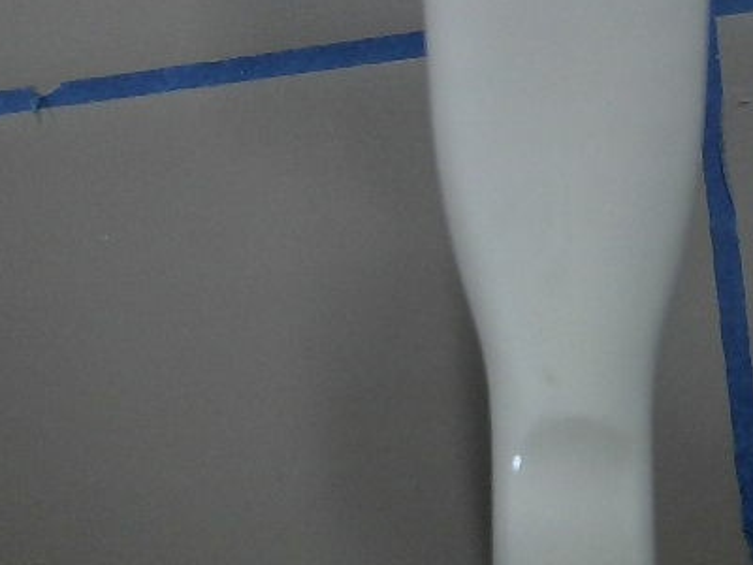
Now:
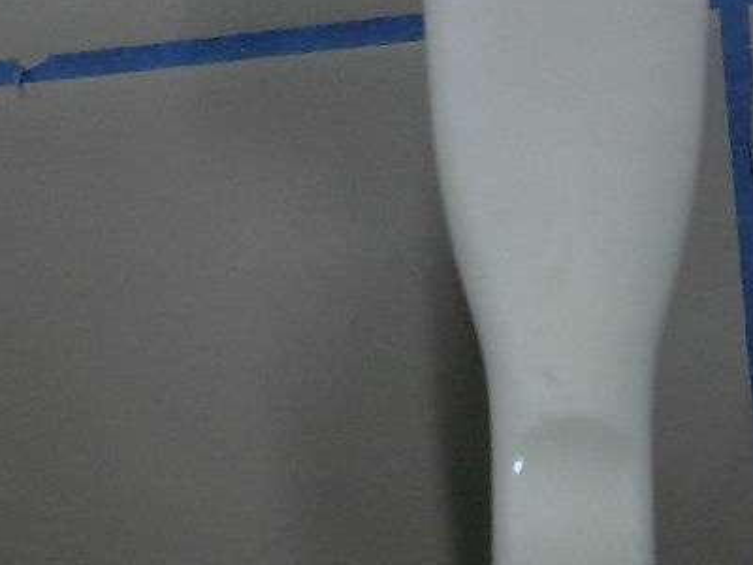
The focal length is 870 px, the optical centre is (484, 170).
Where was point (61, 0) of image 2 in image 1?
[72, 30]
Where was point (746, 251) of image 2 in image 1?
[720, 251]
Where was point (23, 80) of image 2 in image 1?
[40, 105]
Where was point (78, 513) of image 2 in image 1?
[103, 508]
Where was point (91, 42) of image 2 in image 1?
[101, 68]
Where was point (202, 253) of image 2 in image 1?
[210, 264]
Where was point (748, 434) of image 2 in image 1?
[726, 424]
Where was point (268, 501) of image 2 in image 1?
[278, 495]
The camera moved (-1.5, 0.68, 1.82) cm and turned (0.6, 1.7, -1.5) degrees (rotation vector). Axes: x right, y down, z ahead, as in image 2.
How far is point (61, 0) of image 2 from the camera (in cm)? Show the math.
In image 1: (72, 30)
Lens distortion: small
With the camera's turn undone = (72, 30) rotated by (-0.6, -1.7, 1.5) degrees = (44, 26)
Parallax in y = 26 − 0 = 26 px
Pixels from centre = 26 − 170 = -144 px
Depth = (focal length × move down − pixels from centre × move ahead) / parallax = (870 × 0.68 − (-144) × 1.82) / 26 = (591.6 − (-262.08)) / 26 = 853.68 / 26 = 32.8 cm
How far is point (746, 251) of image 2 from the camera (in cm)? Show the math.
In image 1: (720, 251)
Lens distortion: small
With the camera's turn undone = (720, 251) rotated by (-0.6, -1.7, 1.5) degrees = (690, 265)
Parallax in x = 690 − 746 = -56 px
Pixels from centre = 690 − 484 = 206 px
Depth = (focal length × move right − pixels from centre × move ahead) / parallax = (870 × (-1.5) − 206 × 1.82) / (-56) = (-1305 − 374.92) / (-56) = -1679.92 / (-56) = 30.0 cm
